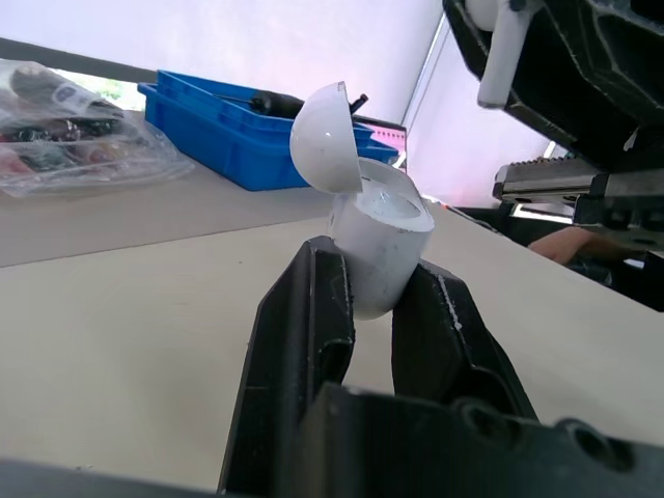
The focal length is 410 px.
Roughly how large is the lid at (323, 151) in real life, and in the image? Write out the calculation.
True size ≈ 2.1 cm
Endpoints: (313, 94), (331, 192)
Size in the image = √((331 - 313)² + (192 - 94)²) = 100 px
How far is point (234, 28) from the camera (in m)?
0.787
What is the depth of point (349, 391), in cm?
5.0
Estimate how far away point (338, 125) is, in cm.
7.7
